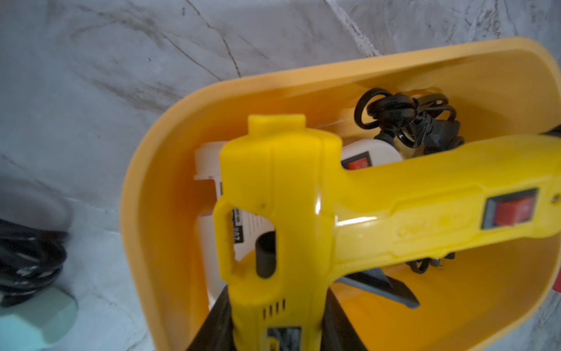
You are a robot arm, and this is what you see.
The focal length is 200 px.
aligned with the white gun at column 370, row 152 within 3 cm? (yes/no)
No
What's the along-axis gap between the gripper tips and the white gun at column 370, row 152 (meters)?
0.035
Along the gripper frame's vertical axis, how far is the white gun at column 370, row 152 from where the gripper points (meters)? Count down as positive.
-0.055
